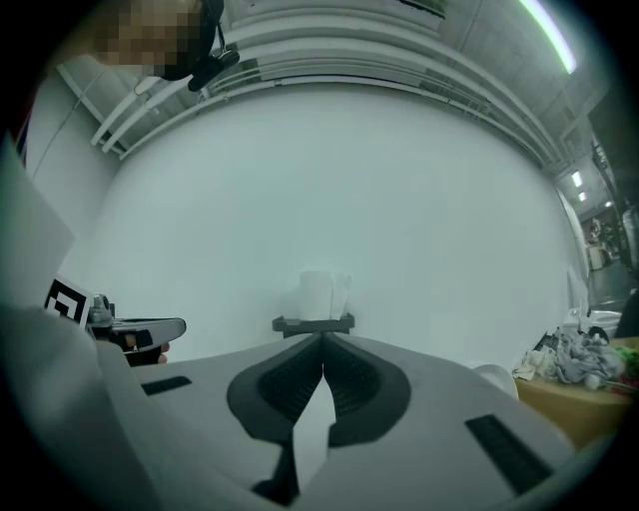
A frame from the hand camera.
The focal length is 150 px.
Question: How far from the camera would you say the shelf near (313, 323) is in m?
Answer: approximately 0.283m

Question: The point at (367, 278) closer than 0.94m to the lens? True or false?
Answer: true

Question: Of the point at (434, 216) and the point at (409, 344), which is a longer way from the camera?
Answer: the point at (434, 216)

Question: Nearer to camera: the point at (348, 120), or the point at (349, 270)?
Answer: the point at (349, 270)

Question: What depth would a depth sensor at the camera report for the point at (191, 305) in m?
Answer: approximately 0.374m

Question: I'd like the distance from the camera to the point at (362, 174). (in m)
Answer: approximately 0.490m

